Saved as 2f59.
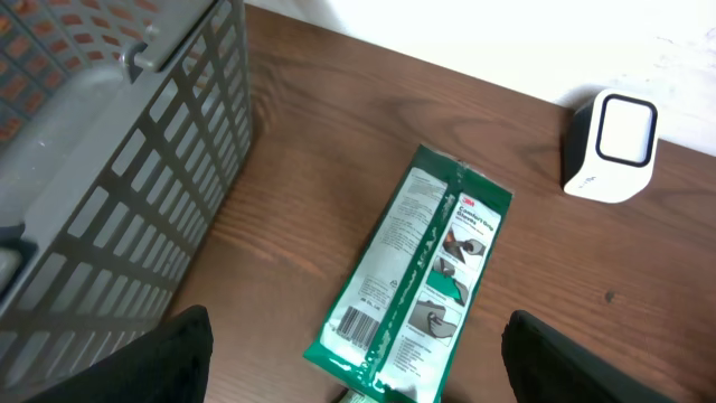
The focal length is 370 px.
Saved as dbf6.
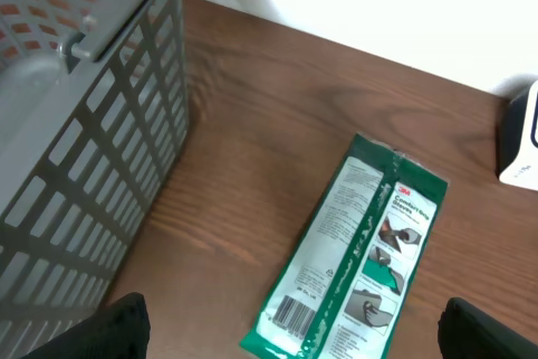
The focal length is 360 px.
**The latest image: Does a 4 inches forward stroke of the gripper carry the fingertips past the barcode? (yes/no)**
No

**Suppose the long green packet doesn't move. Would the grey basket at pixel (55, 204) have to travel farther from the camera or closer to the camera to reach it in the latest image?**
farther

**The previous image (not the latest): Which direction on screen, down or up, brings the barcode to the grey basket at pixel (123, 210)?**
up

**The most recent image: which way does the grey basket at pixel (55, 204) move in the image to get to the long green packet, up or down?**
down

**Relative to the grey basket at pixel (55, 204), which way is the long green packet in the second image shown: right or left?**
right

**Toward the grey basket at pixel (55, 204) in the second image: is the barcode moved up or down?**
up

